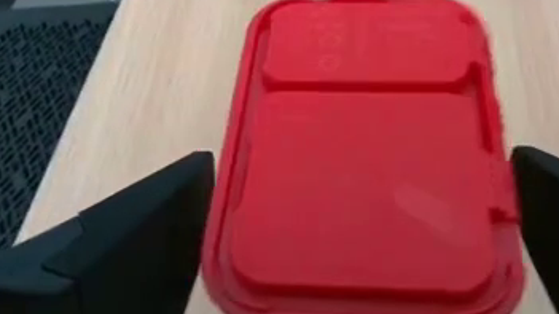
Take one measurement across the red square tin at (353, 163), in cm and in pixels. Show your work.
Actual span ≈ 4.8 cm
Opposite edges: (220, 157), (511, 172)
Span in the image = √((511 − 220)² + (172 − 157)²) = 291 px
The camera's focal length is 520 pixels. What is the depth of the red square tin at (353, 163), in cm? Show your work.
Depth = focal length × actual span / span in the image = 520 × 4.8 / 291 = 8.6 cm
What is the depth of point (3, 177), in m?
0.554
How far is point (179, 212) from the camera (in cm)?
8.3
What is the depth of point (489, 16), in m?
0.212
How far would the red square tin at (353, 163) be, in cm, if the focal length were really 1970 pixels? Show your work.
Depth = focal length × actual span / span in the image = 1970 × 4.8 / 291 = 32.5 cm
